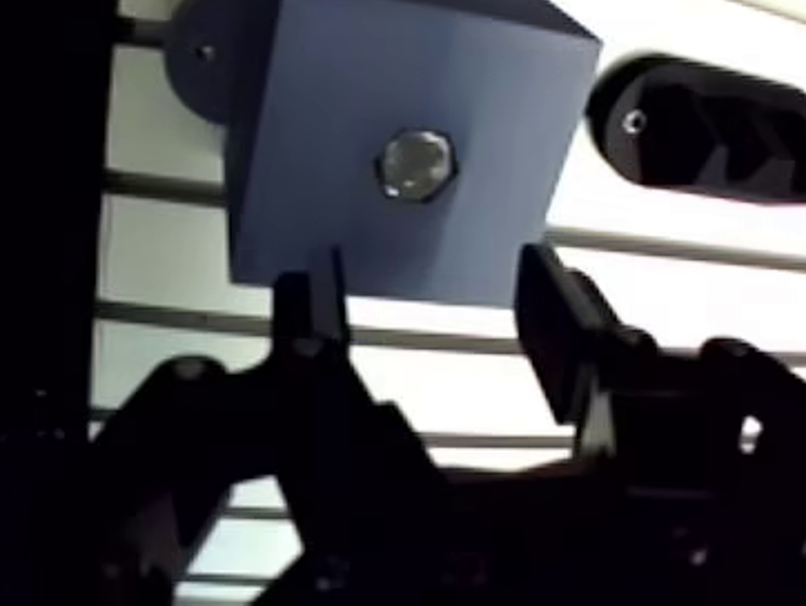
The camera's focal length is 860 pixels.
<question>Estimate depth: the bolt located at column 415, row 161.</question>
<answer>193 millimetres</answer>
<question>Set the gripper width for the bolt located at column 415, row 161: how wide is it?</question>
<answer>18 millimetres</answer>
<question>How far away does the blue-grey block sit from the point where this was shot?</question>
<answer>179 millimetres</answer>
